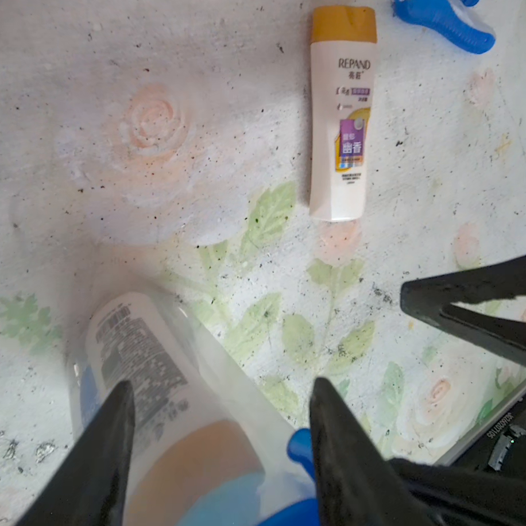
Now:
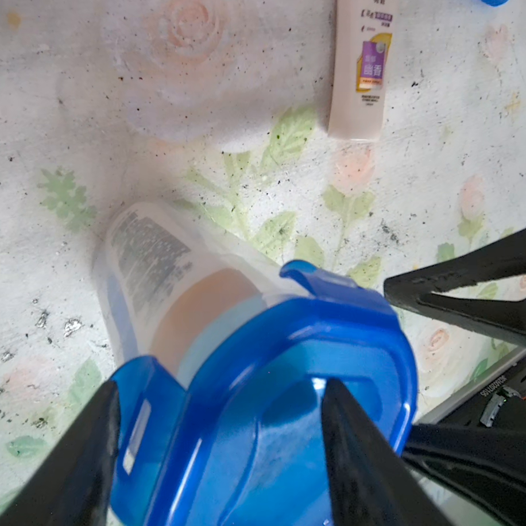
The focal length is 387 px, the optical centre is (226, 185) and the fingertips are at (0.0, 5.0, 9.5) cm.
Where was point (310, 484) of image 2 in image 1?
out of view
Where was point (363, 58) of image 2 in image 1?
[341, 137]
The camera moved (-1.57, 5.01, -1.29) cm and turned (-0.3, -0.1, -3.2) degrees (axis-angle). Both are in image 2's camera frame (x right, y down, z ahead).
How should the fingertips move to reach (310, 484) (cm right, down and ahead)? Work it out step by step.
Match in image 1: out of view, so can't triangulate
Estimated depth: about 10.8 cm
Right of the camera: about 2.4 cm
Down from the camera: about 7.8 cm
From the fingertips = (right, down, depth) - fingertips = (2.4, 7.8, 10.8) - (0.0, 5.0, 9.5) = (2.4, 2.8, 1.3) cm
Between the fingers? no
